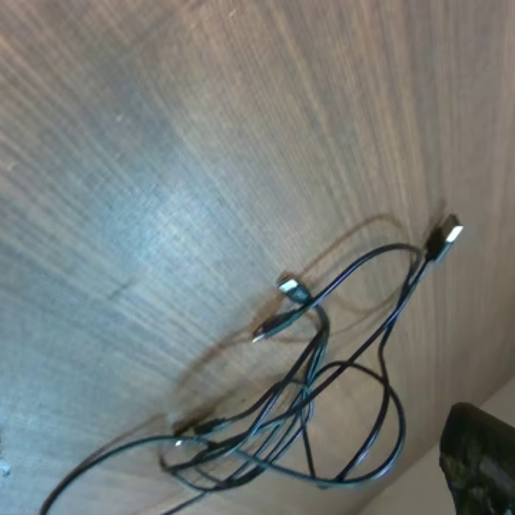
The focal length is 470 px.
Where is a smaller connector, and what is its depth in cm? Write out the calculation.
Position in the image: (445, 233)
Opposite edges: (426, 259), (456, 217)
Size in the image = √((456 − 426)² + (259 − 217)²) = 52 px
Actual size ≈ 3.2 cm
Distance = focal length × actual size ÷ size in the image = 470 × 3.2 ÷ 52 = 28.9 cm
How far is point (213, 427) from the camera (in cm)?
28.3
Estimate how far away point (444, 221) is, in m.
0.289
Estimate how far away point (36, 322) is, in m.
0.164
